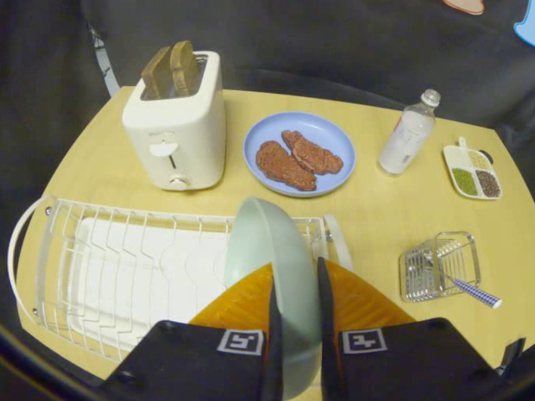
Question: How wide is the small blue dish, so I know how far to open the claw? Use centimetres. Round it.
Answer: I'd estimate 20 cm.

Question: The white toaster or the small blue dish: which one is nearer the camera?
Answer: It's the white toaster.

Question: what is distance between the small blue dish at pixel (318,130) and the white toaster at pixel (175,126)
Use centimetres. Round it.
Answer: Straight line: 29 cm.

